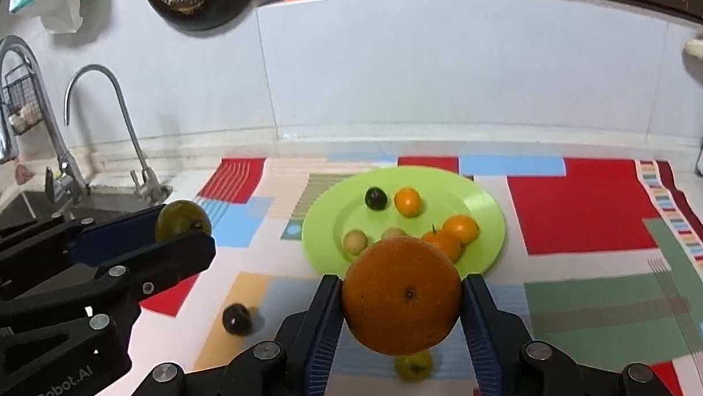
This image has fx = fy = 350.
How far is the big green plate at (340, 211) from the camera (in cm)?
38.7
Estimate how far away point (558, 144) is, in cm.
47.3
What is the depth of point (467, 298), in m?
0.105
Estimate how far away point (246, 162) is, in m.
0.514
